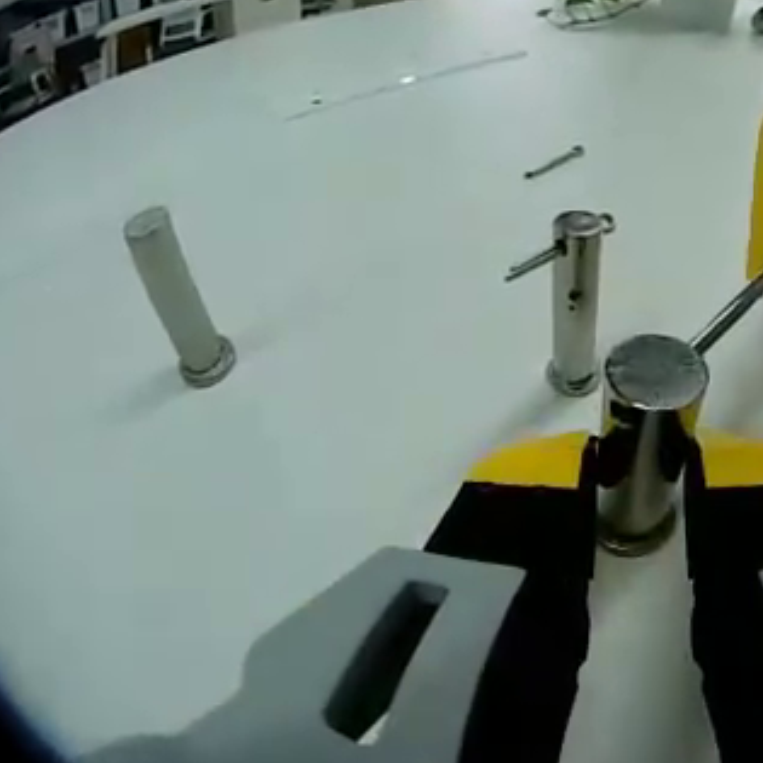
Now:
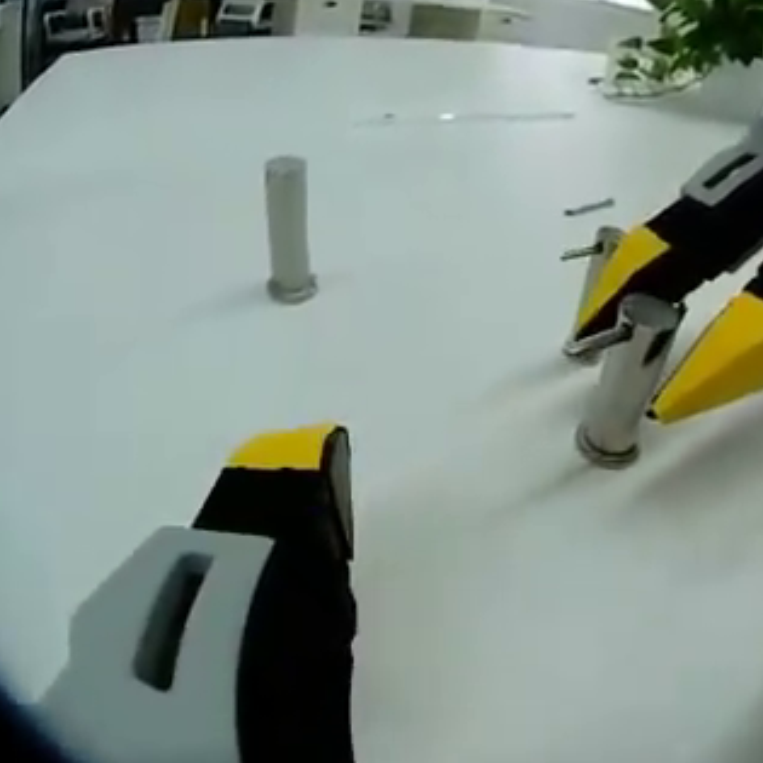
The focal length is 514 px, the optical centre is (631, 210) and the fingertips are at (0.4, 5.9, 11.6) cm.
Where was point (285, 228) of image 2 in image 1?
[170, 294]
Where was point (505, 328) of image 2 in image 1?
[469, 352]
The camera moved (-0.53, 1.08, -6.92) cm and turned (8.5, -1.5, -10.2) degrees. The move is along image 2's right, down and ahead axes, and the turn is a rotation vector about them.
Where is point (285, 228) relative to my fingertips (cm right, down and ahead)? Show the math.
In image 1: (170, 294)
Lens distortion: too large to triangulate
Depth ~ 18.7 cm
Right of the camera ~ -15.1 cm
Down from the camera ~ 0.8 cm
From the fingertips = (right, down, depth) - fingertips = (-15.1, 0.8, 18.7) - (0.4, 5.9, 11.6) = (-15.5, -5.1, 7.1) cm
Would closing now pinch that exact spot? no
